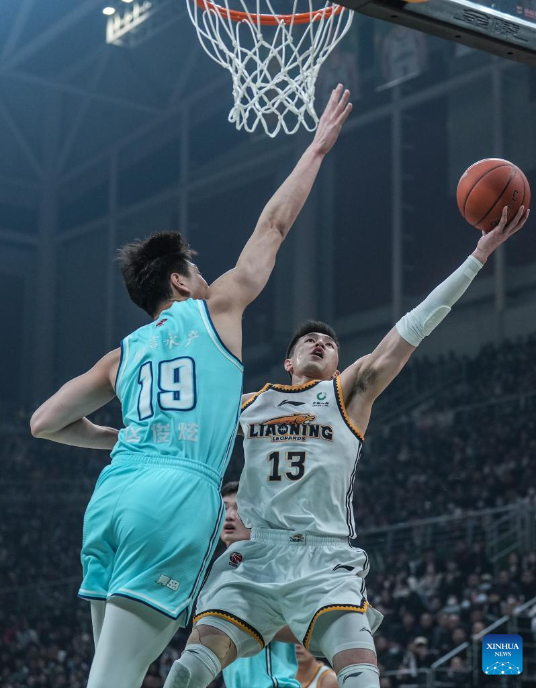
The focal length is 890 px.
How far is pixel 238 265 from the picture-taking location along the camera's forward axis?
3326 mm

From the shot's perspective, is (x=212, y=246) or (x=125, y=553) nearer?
(x=125, y=553)

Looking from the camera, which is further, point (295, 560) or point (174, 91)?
point (174, 91)

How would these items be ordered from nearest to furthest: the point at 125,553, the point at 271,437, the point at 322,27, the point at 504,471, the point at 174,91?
the point at 125,553, the point at 271,437, the point at 322,27, the point at 504,471, the point at 174,91

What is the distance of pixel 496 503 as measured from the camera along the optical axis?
1423 cm

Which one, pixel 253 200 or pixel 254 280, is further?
pixel 253 200

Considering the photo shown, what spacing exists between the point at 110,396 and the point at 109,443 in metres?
0.31

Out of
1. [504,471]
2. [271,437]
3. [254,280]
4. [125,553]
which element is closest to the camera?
[125,553]

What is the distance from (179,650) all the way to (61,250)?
1331 centimetres

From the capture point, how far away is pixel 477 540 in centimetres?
1349

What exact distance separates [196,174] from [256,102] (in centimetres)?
1788

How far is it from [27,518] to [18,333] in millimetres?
6210

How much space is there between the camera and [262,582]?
12.5 feet

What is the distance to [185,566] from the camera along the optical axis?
2814mm

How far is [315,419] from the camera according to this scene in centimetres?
416

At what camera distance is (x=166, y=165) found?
23719mm

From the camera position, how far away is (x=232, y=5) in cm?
2041

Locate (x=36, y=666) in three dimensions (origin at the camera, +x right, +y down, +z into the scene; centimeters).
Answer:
(-386, 539, 1493)

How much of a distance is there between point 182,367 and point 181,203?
20.4 meters

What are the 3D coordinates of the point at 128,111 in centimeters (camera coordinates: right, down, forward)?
(-377, -629, 2417)

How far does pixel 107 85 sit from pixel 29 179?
3347 millimetres

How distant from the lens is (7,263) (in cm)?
2388

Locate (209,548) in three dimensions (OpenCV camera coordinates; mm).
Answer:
(-189, 667, 2914)
